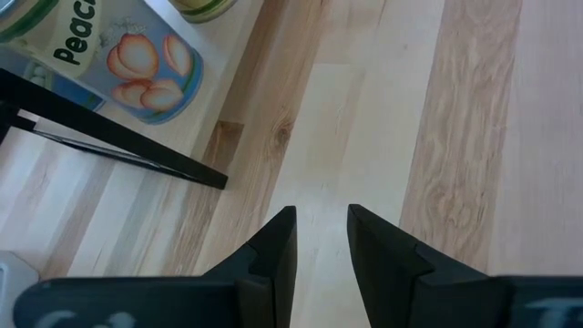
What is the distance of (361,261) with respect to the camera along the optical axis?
89 mm

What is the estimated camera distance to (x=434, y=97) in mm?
190

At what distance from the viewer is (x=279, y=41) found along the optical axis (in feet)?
0.842

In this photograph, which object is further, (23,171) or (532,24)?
(23,171)

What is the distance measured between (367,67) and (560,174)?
131mm

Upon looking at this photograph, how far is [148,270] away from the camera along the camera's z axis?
0.230 meters

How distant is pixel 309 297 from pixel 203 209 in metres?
0.105

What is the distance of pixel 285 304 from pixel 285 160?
14.8 centimetres

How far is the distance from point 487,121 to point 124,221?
286mm

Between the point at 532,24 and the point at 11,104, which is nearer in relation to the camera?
the point at 11,104

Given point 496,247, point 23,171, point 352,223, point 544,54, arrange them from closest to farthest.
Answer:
point 352,223, point 496,247, point 544,54, point 23,171

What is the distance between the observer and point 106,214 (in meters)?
0.266

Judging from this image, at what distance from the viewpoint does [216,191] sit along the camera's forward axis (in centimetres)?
23.0

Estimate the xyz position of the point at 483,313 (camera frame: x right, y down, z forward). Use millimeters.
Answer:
(26, 20, 40)

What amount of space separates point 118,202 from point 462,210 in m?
0.273

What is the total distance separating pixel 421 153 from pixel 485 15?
10.6 centimetres

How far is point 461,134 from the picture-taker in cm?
17.7

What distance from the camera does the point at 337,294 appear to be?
0.174 meters

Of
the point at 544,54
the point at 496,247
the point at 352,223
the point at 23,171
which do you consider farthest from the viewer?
the point at 23,171

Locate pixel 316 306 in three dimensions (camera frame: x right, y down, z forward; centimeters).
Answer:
(1.3, 8.3, 17.6)

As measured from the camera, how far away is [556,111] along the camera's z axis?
0.163 m

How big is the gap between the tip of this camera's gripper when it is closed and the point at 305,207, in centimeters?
9.0

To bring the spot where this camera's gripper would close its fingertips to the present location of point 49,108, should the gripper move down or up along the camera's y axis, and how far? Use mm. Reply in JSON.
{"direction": "up", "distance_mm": 43}

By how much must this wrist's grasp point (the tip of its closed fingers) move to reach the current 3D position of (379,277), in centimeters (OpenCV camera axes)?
(1.2, 0.9, -3.4)

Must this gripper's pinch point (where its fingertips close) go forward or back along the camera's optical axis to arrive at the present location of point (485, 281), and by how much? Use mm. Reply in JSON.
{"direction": "back", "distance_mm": 70}

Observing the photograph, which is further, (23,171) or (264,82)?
(23,171)

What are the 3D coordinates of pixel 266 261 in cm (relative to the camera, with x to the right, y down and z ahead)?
(-0.6, 2.1, 6.4)
